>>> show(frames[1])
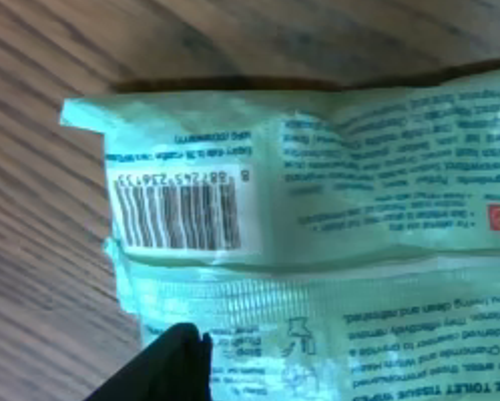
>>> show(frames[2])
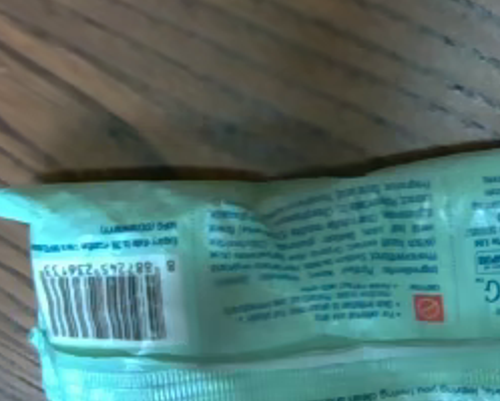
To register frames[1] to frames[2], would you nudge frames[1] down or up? down
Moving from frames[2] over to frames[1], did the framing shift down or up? down
